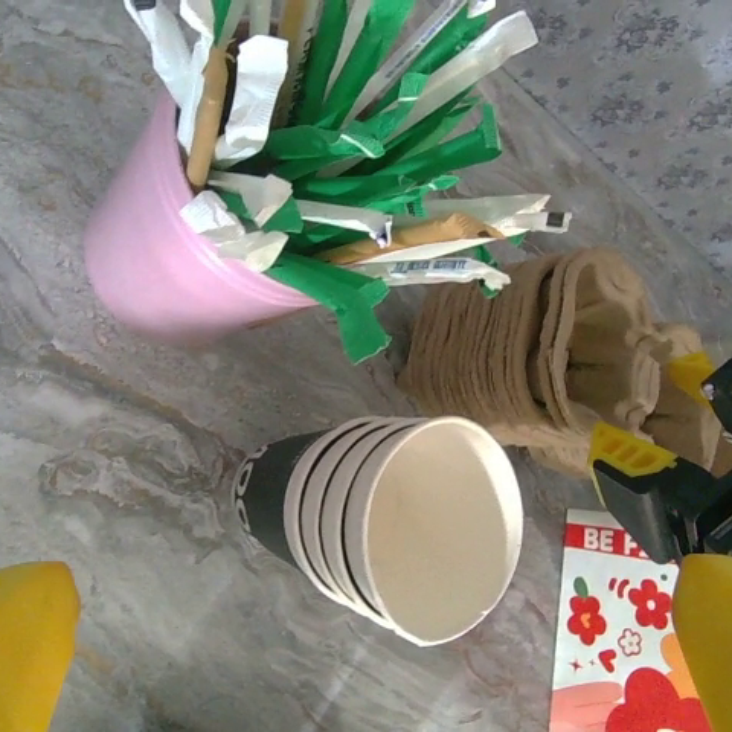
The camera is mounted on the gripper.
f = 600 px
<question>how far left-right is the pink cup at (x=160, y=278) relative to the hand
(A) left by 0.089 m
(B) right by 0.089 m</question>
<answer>(A)</answer>
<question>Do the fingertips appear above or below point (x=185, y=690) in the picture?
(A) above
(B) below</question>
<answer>(A)</answer>
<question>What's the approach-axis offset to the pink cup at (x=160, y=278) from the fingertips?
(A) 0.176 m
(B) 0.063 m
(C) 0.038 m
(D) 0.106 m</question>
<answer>(A)</answer>
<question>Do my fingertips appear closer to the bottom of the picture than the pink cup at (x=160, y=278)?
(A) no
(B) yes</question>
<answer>(B)</answer>
